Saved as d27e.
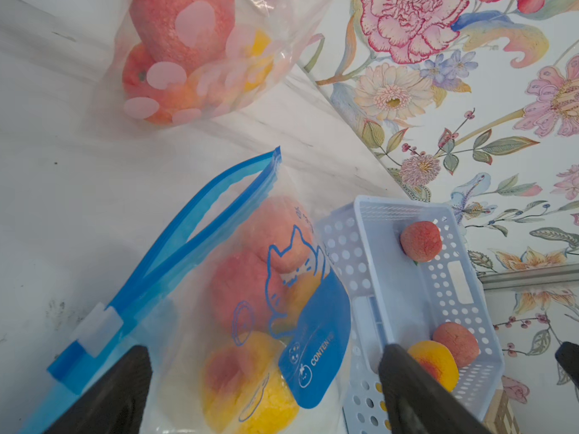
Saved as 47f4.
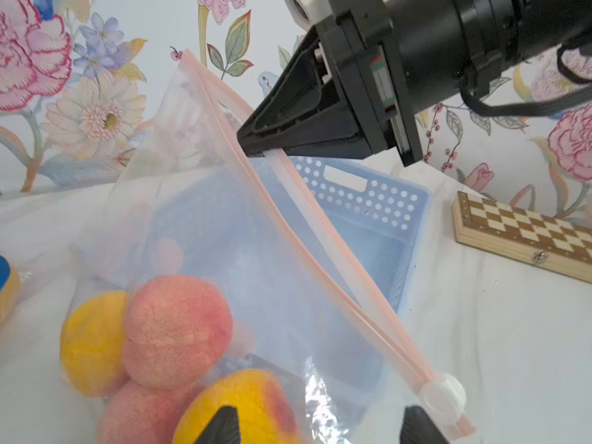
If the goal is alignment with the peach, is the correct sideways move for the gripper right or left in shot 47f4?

Left

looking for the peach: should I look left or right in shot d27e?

Right

